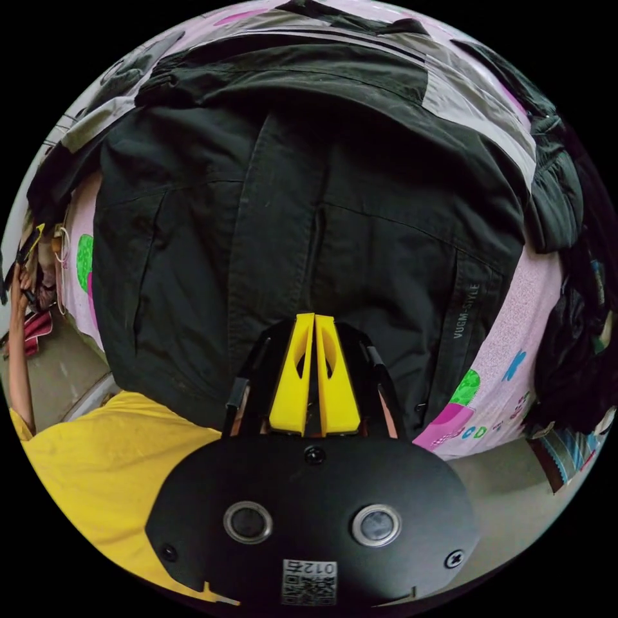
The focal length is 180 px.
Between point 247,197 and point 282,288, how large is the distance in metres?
0.098

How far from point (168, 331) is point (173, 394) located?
0.153 m

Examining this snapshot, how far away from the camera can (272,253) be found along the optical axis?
16.6 centimetres

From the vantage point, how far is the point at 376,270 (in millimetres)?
167

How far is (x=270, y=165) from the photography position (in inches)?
5.34

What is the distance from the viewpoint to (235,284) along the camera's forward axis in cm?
17.5

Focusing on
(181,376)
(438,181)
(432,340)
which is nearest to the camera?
(438,181)

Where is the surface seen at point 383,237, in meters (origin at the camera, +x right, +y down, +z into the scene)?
(0.070, -0.075, 0.156)

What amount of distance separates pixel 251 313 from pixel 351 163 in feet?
0.619

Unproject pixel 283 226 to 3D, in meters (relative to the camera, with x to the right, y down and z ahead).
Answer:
(-0.026, -0.084, 0.158)

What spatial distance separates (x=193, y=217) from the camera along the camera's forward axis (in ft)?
0.545

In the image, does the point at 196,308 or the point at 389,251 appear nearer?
the point at 389,251

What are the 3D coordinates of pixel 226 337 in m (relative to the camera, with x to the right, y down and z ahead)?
(-0.109, 0.028, 0.217)

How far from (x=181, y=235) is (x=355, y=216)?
20.7 cm

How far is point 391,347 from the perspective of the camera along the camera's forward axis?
0.635 ft

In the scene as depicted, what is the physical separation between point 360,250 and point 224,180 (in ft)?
0.499

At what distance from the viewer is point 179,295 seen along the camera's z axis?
206 millimetres

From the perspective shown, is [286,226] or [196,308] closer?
[286,226]

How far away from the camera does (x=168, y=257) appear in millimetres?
193

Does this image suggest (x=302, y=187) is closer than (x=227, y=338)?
Yes

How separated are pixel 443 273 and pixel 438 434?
0.379 m

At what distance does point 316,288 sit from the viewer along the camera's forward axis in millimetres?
181

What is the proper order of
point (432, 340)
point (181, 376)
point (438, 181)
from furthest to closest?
point (181, 376) → point (432, 340) → point (438, 181)
